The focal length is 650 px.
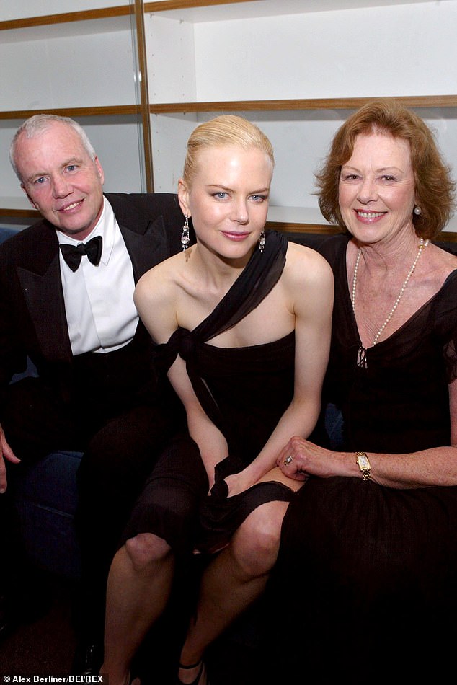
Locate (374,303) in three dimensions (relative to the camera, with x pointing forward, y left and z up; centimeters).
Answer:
(163, -37, 10)

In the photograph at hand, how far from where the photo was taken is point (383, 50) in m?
2.62

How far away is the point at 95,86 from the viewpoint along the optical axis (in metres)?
3.33

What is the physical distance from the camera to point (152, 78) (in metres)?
2.95

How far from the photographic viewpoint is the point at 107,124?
336 centimetres

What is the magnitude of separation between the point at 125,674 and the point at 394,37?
2431mm

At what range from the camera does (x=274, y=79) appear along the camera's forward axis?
2.91 metres

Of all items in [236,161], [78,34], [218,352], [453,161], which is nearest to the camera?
[236,161]

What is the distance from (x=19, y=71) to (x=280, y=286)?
2.67m

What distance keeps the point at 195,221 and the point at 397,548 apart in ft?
2.69

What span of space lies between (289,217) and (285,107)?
17.4 inches

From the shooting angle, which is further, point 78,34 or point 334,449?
point 78,34

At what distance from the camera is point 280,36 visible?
2.83 metres

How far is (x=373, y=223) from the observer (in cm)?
155

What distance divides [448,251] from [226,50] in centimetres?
181

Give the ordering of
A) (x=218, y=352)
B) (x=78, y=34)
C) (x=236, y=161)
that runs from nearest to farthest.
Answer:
(x=236, y=161), (x=218, y=352), (x=78, y=34)

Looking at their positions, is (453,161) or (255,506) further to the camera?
(453,161)

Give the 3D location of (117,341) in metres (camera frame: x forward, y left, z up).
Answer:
(1.89, 0.32, 0.00)

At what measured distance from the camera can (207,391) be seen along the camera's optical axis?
167 centimetres

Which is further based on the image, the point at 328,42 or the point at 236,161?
the point at 328,42

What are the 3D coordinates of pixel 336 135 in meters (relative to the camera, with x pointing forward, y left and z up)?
(1.63, -0.27, 0.52)

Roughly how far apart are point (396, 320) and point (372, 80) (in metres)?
1.52

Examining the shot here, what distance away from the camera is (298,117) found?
2.89 metres
